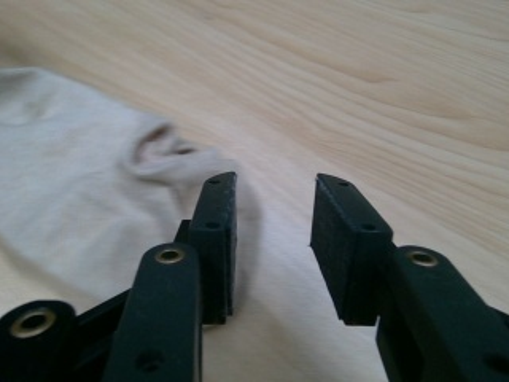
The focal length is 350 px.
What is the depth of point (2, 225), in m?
0.148
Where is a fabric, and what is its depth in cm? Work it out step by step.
Location: (73, 171)
Edge pixels: (14, 253), (109, 98)
Span in the image = √((109 − 14)² + (253 − 98)²) = 182 px
Actual span ≈ 9.1 cm
Depth = focal length × actual span / span in the image = 350 × 9.1 / 182 = 17.5 cm
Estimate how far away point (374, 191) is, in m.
0.166
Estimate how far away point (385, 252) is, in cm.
7.2
